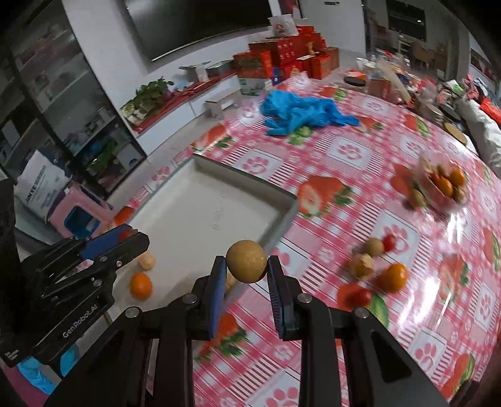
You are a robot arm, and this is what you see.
1. Which way, right or left in the camera view, would the brown round fruit located at (246, 261) need to slide to close the horizontal gap with the pale peeled fruit located at (147, 260)?
[A] right
[B] left
[B]
2. Does a tool sliding straight from the pale peeled fruit located at (147, 260) to the brown round fruit located at (246, 261) move toward the image's right edge?
[A] yes
[B] no
[A]
3. Someone ordered these by distance from the lens, farthest first: the pale peeled fruit located at (147, 260), then the brown round fruit located at (246, 261). Is that correct or wrong?
[A] correct
[B] wrong
[A]
